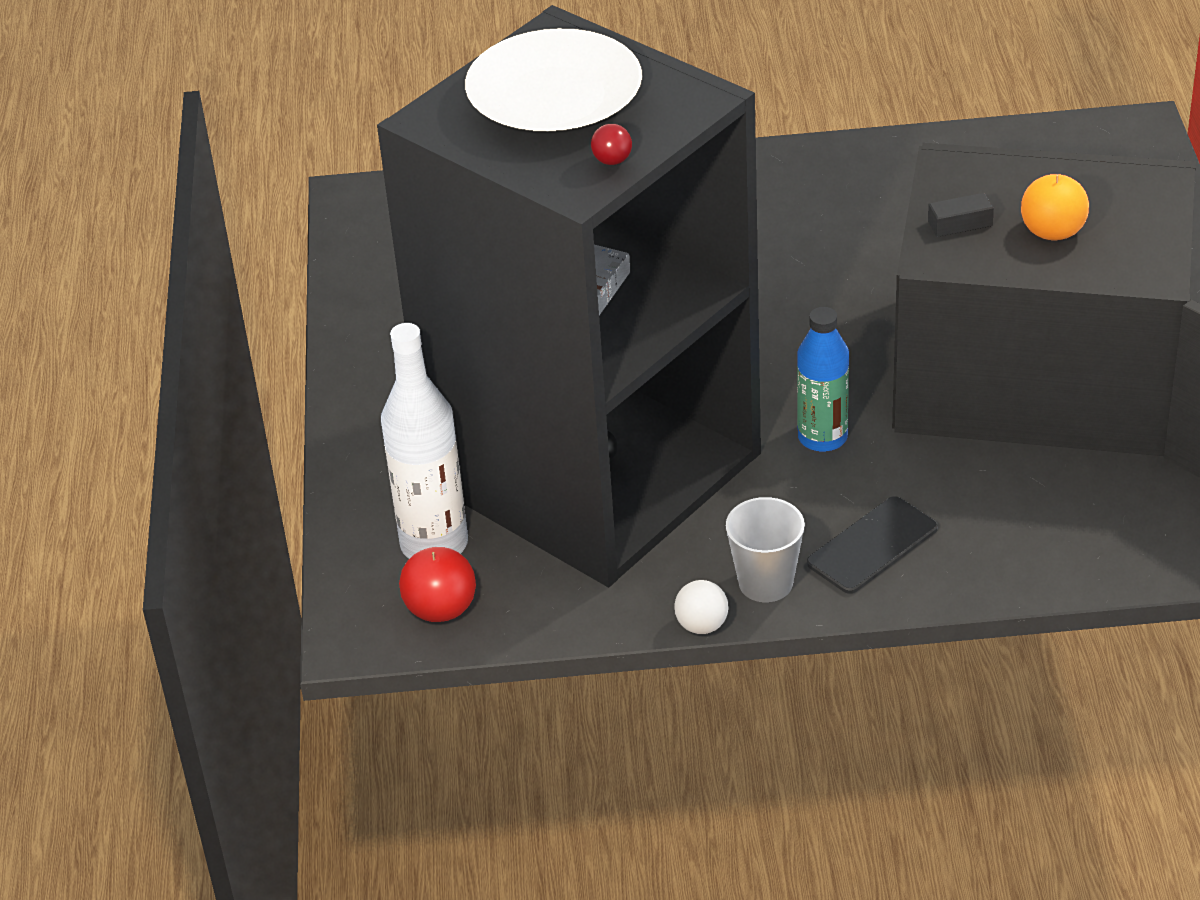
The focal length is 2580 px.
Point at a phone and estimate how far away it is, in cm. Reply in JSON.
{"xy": [872, 544], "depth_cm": 280.6}
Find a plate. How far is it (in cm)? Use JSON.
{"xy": [553, 79], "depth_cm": 262.6}
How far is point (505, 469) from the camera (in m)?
2.797
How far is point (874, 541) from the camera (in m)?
2.809
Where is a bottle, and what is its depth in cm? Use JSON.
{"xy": [823, 384], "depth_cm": 286.1}
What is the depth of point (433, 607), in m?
2.723
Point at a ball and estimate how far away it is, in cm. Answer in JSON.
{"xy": [611, 144], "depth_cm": 249.3}
